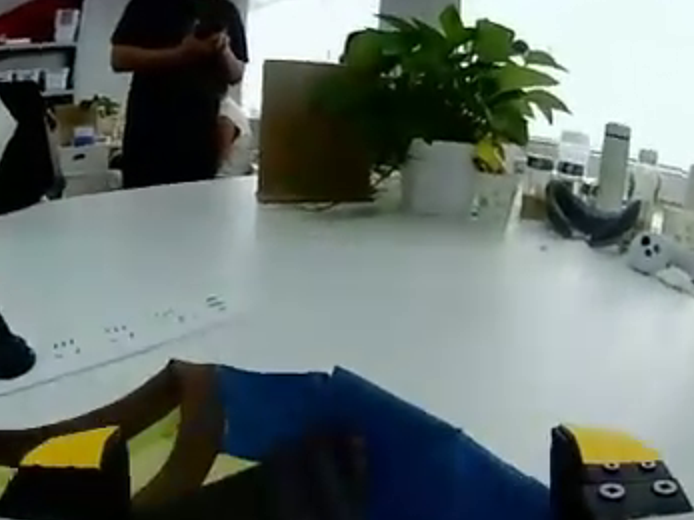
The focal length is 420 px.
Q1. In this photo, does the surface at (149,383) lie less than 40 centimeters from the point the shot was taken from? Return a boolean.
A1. True

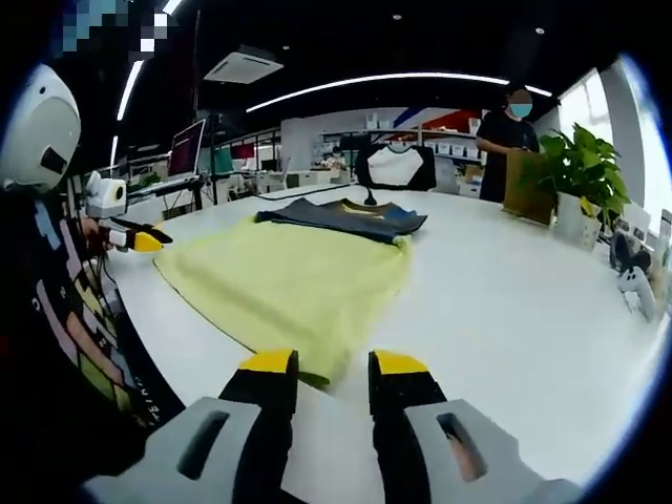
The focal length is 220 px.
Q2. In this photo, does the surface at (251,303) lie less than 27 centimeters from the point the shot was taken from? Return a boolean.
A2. True

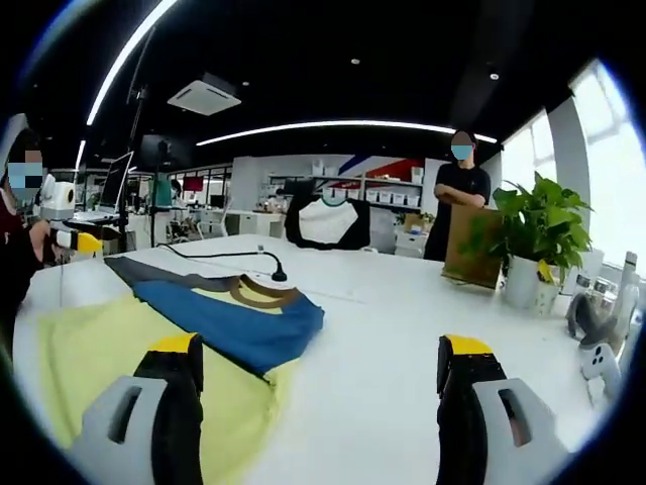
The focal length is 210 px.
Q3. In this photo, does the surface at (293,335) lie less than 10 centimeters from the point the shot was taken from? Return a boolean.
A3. False

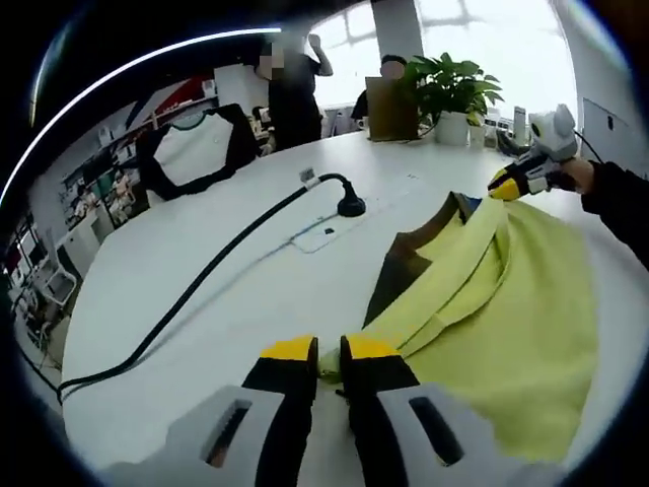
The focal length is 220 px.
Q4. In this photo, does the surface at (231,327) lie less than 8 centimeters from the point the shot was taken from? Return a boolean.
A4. False

